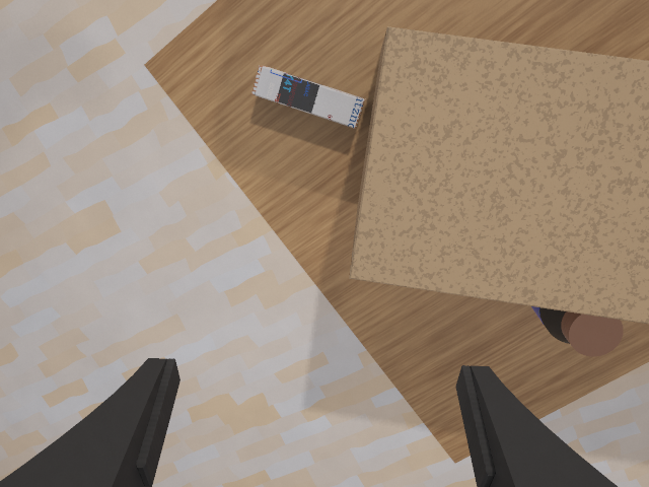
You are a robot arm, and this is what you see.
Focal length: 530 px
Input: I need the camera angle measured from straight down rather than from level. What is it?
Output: 18°
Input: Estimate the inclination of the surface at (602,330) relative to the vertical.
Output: 90°
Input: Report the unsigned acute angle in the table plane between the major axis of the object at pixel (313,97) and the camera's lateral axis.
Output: 18°
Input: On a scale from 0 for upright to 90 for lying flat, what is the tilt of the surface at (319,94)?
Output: 90°
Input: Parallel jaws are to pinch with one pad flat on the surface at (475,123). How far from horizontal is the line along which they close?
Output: 90°
